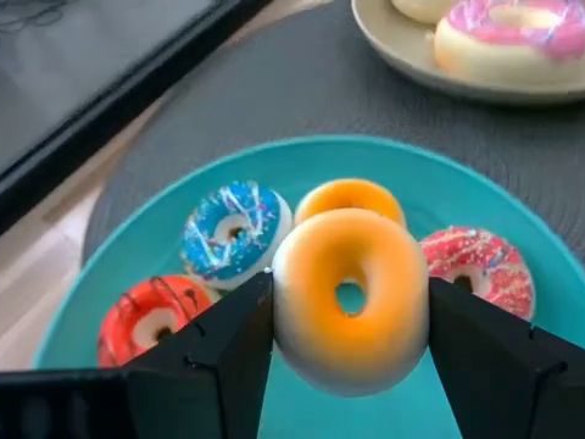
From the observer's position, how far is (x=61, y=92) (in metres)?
1.985

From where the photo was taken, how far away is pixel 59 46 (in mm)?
2236

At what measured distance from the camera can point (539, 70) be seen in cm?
18.1

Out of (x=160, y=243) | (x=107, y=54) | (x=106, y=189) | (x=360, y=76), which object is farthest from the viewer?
(x=107, y=54)

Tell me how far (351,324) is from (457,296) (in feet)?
0.085

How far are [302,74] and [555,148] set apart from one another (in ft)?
0.510

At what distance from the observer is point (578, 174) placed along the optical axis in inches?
7.21

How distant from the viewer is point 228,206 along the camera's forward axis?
173 mm

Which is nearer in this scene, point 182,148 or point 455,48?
point 455,48

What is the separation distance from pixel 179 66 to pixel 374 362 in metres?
0.250

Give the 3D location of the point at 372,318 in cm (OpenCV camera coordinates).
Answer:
(1.9, 2.4, 9.4)

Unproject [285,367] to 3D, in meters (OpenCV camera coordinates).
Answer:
(-0.002, 0.057, 0.153)

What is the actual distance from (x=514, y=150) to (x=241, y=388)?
0.190 m

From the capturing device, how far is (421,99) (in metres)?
0.230

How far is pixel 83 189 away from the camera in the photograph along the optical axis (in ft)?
0.763

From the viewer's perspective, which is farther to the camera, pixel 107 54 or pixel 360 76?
pixel 107 54

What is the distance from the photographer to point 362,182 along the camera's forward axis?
173mm

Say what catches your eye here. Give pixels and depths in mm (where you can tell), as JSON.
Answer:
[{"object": "red donut", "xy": [154, 320], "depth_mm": 152}, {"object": "pink-red", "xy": [484, 271], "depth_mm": 140}, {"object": "small orange donut", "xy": [349, 299]}, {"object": "ring", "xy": [289, 304]}]
